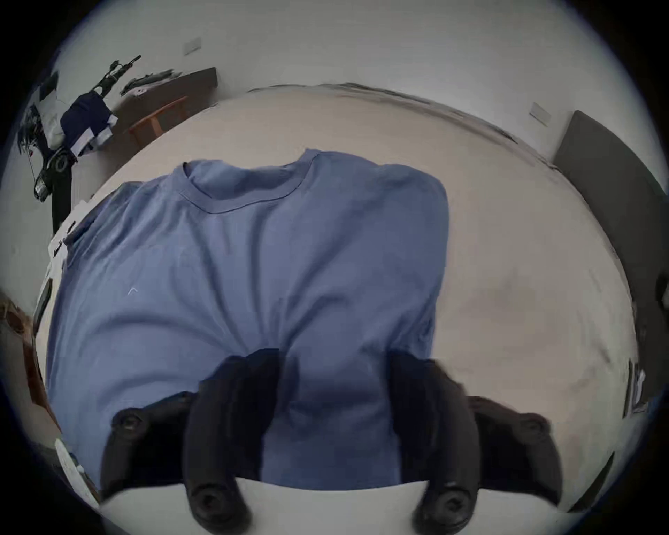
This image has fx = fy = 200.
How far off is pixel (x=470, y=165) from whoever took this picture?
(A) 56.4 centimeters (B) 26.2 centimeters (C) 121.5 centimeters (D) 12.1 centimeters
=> (B) 26.2 centimeters
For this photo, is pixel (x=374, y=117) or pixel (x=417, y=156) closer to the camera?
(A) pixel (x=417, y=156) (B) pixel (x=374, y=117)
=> (A) pixel (x=417, y=156)
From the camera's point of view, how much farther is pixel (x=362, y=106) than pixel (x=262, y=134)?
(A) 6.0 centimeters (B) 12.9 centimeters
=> (B) 12.9 centimeters
